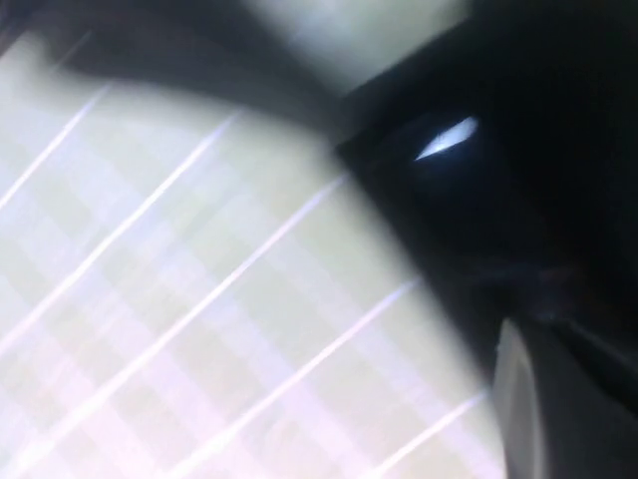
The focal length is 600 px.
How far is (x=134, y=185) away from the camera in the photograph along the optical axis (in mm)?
261

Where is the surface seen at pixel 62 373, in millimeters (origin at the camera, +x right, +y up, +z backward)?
(-116, -55, -278)

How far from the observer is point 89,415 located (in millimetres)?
276

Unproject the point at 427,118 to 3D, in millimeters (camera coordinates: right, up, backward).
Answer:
(40, 49, -221)

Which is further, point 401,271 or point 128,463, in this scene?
point 128,463

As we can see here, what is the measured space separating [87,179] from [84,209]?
0.013 metres

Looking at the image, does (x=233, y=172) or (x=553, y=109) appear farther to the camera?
(x=233, y=172)

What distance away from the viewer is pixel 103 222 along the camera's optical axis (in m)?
0.267

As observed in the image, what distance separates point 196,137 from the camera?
0.828 feet

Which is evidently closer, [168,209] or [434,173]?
[434,173]

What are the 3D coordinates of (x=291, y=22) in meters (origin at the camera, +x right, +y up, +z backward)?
(-0.010, 0.090, -0.237)

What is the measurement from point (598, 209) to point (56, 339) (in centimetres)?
23.3

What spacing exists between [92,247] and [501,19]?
0.627 ft

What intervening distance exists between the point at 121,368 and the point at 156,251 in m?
0.055

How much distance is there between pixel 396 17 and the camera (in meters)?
0.227

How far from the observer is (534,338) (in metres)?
0.104

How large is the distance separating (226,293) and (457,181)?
10.4cm

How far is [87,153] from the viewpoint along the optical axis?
0.266m

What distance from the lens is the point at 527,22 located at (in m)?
0.212

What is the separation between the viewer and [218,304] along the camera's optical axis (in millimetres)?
255

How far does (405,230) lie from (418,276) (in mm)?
19
